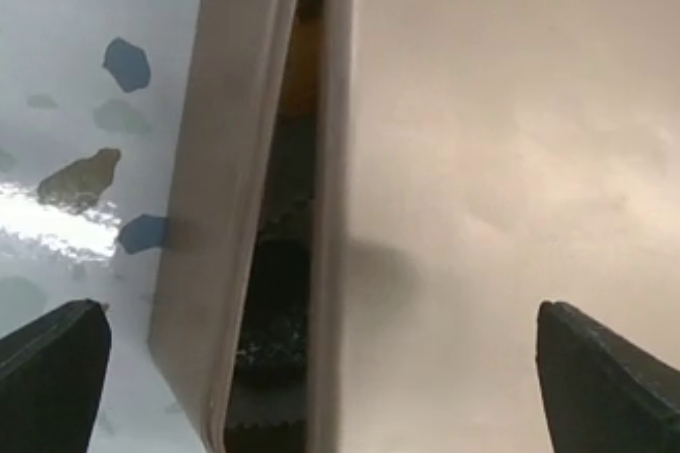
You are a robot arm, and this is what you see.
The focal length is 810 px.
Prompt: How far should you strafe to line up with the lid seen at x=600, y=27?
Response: 6.3 cm to the right

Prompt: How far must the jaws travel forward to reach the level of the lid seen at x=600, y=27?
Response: roughly 6.7 cm

